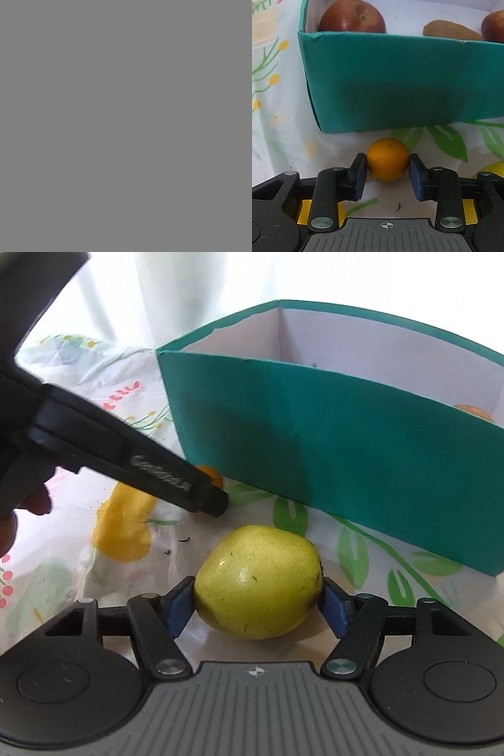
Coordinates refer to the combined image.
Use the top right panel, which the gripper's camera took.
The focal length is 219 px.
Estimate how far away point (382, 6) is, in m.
0.278
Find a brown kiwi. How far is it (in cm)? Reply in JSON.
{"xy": [450, 31], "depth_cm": 22.0}
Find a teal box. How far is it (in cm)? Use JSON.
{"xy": [444, 86], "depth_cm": 13.6}
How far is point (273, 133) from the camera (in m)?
0.167
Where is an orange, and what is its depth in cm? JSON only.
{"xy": [387, 159], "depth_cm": 13.6}
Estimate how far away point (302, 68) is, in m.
0.203
